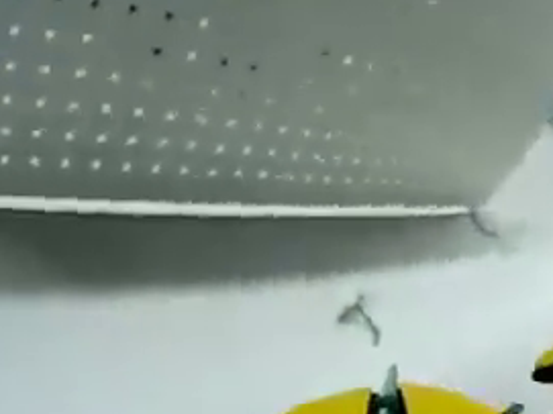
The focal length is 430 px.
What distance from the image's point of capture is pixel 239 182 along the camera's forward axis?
40.4 centimetres

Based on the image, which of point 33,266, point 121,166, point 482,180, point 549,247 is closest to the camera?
point 33,266

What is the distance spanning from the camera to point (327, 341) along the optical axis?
35.4cm

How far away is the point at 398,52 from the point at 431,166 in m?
0.194

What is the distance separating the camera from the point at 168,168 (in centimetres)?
35.8

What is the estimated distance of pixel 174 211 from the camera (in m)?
0.398

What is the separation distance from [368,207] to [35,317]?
384 mm

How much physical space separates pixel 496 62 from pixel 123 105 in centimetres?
37.7

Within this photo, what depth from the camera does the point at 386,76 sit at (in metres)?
0.372

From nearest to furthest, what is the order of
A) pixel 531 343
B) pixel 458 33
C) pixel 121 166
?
pixel 121 166 → pixel 458 33 → pixel 531 343

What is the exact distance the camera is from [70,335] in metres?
0.268

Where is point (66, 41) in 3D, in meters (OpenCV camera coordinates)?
(-0.144, -0.103, 0.248)

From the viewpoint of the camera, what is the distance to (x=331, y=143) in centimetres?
41.2

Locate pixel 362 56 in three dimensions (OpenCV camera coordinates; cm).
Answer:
(6.9, -12.7, 34.6)

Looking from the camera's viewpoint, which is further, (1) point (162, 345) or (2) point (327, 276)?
(2) point (327, 276)

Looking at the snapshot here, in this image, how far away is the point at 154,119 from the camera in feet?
1.049

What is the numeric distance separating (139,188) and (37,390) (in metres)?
0.190

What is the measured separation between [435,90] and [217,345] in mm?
318

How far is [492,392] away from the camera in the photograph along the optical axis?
364 mm

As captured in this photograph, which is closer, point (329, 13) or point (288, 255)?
point (329, 13)

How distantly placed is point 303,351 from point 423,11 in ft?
0.994

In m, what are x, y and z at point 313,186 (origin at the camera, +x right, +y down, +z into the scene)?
(0.038, -0.021, 0.447)

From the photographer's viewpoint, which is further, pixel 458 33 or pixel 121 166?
pixel 458 33
